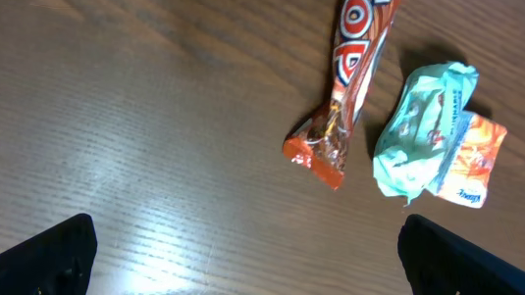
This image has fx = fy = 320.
How far are the tips of the gripper jaws from the teal packet? Report lengths in millimeters. Answer in a sentence.
The distance from the fingertips to the teal packet is 200 millimeters.
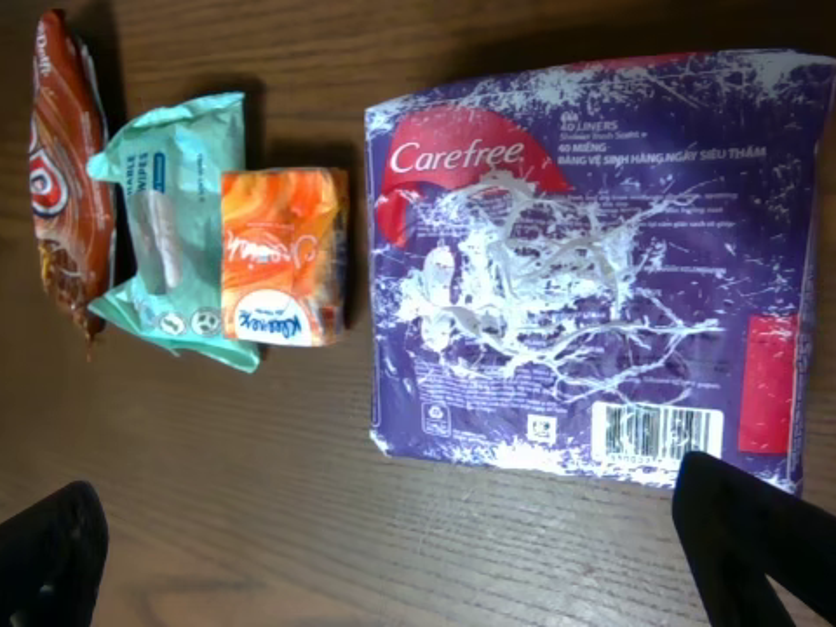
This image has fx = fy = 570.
How far are the tips of the gripper jaws from the purple package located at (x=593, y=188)? Report lengths in millimeters. Answer in a sentence.
The distance from the fingertips to the purple package is 106 millimeters.
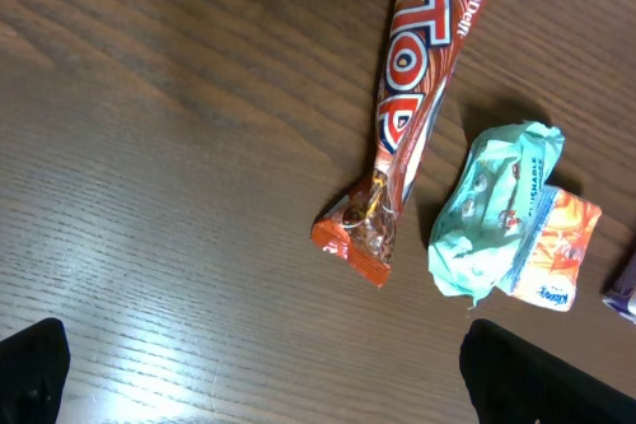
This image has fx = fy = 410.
How far are the tips of the gripper jaws from the teal packet located at (x=482, y=224)? Report lengths in millimeters. Answer in a sentence.
The distance from the fingertips to the teal packet located at (x=482, y=224) is 200 millimeters.
